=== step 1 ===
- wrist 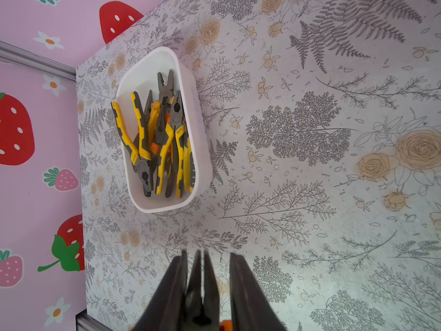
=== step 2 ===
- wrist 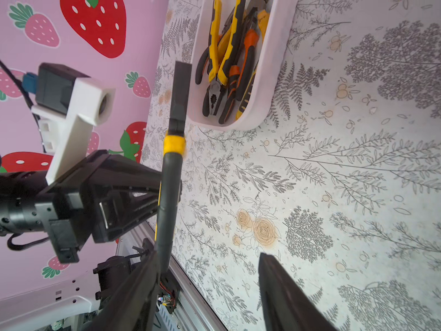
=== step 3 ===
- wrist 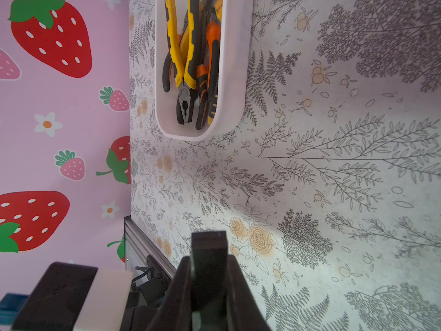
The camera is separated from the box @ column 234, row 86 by 9 inches.
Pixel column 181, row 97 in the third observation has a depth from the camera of 12 inches.
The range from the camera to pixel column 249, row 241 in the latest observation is 11 inches.
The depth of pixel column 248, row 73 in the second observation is 12 inches.
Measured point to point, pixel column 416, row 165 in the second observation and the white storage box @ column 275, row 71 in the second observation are 7 inches apart.
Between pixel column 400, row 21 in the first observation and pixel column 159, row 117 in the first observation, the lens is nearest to pixel column 400, row 21 in the first observation.
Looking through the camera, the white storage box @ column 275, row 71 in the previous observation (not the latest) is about 11 inches away.
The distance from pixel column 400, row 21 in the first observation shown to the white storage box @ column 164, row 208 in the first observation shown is 14 inches.
